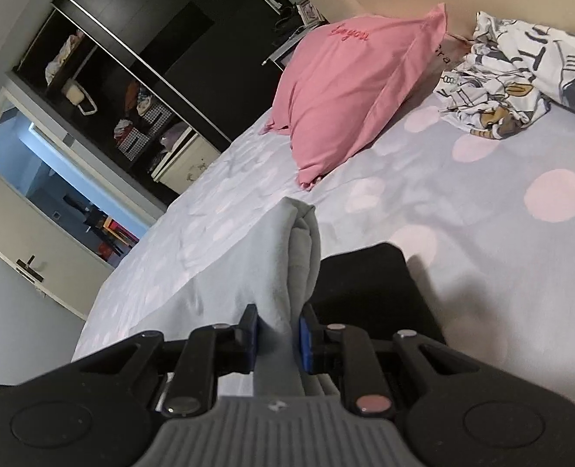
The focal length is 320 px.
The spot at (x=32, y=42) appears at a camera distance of 1.6 meters.
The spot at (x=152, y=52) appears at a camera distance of 1.9 meters.
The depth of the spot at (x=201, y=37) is 1.9 meters.
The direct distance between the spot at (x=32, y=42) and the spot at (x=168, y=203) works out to 1.9 meters.
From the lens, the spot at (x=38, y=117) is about 1.9 meters away.
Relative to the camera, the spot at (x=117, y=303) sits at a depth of 1.2 meters.
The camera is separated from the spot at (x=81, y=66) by 2.0 meters.
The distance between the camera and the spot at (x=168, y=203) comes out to 2.5 meters.
